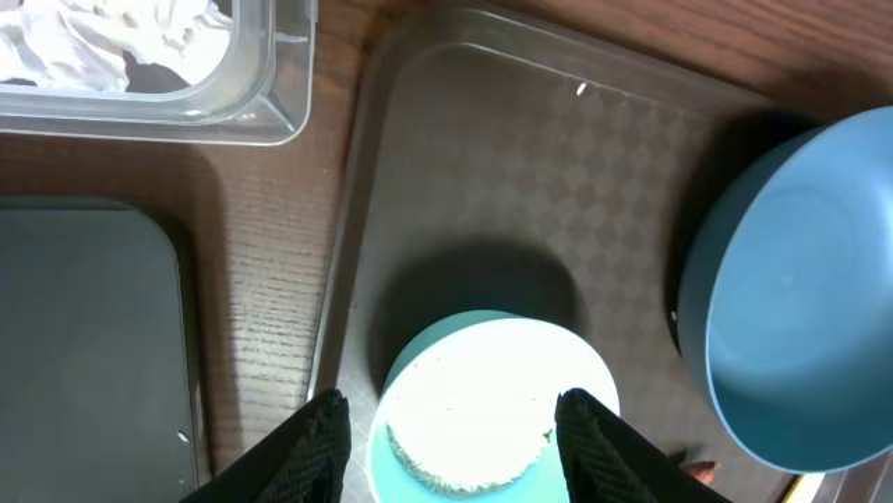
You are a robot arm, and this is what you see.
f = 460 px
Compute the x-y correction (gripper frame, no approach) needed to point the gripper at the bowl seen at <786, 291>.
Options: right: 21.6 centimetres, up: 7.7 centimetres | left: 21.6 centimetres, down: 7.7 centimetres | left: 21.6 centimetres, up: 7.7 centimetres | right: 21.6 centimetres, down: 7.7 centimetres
right: 21.6 centimetres, down: 7.7 centimetres

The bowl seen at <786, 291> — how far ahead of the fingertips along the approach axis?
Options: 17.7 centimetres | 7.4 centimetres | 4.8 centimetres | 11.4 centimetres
17.7 centimetres

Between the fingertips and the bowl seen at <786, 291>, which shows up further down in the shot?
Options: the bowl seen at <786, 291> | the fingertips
the fingertips

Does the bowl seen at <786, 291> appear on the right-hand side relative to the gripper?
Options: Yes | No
Yes

